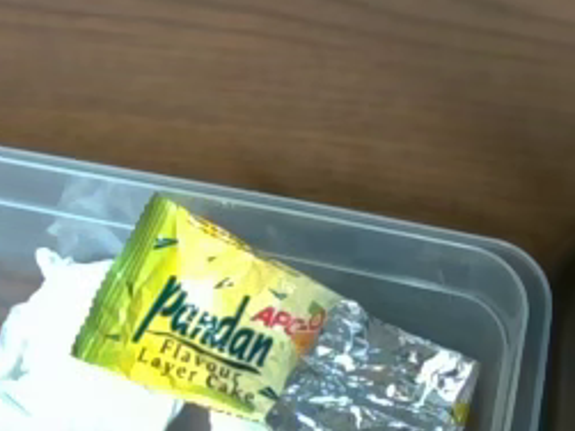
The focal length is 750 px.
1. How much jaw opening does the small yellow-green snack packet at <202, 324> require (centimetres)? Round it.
Side to side, the width of the small yellow-green snack packet at <202, 324> is about 6 centimetres.
